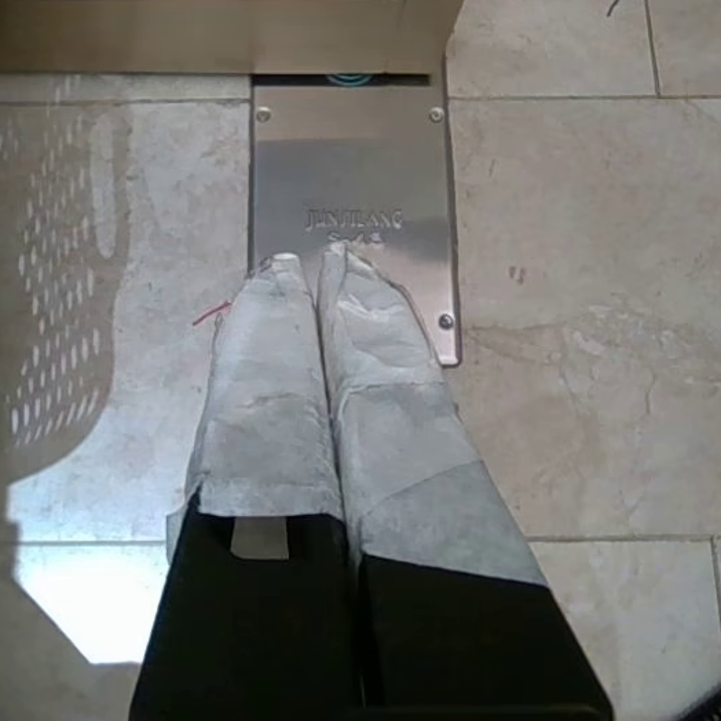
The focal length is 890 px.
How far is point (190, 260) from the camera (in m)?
0.67
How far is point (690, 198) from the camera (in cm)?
68.3
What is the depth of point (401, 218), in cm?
66.8
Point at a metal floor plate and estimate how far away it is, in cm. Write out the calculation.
Location: (354, 163)
Opposite edges: (247, 222), (454, 217)
Size in pixels = sqrt((454 - 247)^2 + (222 - 217)^2) = 207 px
True size ≈ 15.5 cm
Depth = focal length * true size / size in pixels = 890 * 15.5 / 207 = 66.6 cm
